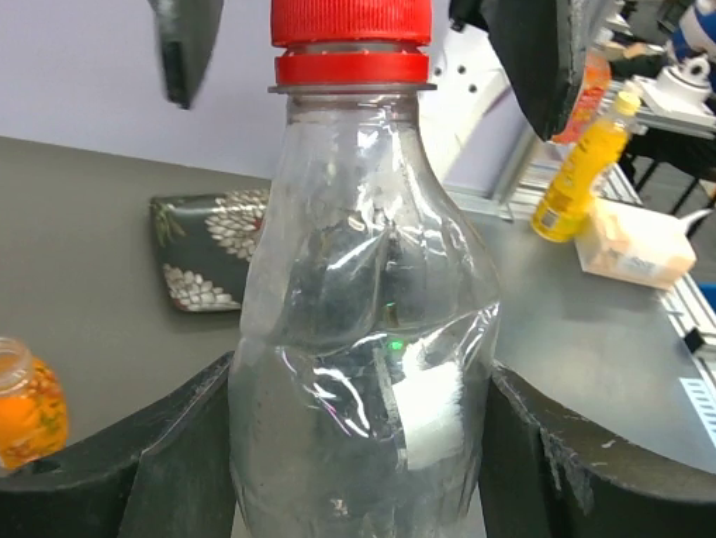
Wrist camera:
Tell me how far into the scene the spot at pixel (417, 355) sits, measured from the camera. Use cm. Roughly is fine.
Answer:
Maybe 10 cm.
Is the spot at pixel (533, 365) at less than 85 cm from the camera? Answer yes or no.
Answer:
Yes.
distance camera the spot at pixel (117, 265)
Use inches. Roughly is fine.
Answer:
The spot at pixel (117, 265) sits about 24 in away.
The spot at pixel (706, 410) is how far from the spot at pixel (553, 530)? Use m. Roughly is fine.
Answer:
Straight line: 0.71 m.
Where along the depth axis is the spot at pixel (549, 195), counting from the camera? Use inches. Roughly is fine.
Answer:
Estimated at 32 in.
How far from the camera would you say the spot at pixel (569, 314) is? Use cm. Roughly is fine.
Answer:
73 cm.
